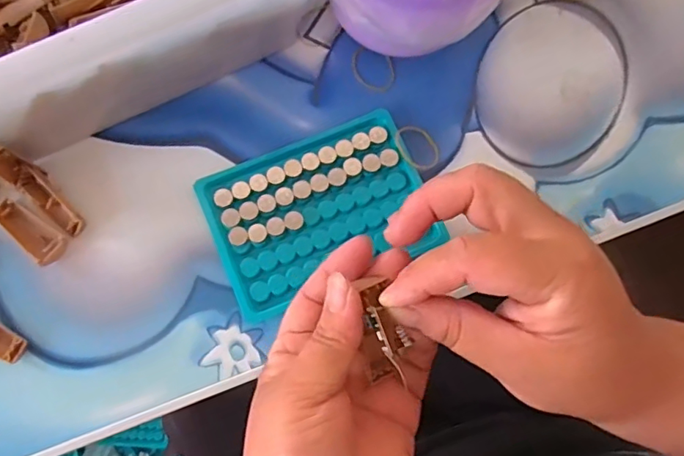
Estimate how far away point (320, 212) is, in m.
0.32
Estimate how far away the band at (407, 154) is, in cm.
33.3
